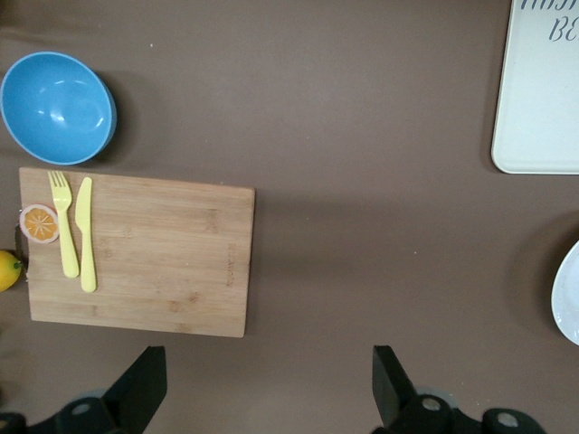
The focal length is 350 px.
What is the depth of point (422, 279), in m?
0.550
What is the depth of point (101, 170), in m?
0.500
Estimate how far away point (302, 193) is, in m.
0.514
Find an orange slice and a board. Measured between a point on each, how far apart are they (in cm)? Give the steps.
Orange slice: at (39, 223), depth ≈ 49.7 cm
Board: at (154, 254), depth ≈ 51.5 cm
Difference in the image plane ≈ 16.5 cm
Depth difference = 51.5 - 49.7 = 1.8 cm
Total distance = √(difference in the image plane² + depth difference²) = √(16.5² + 1.8²) = 16.6 cm
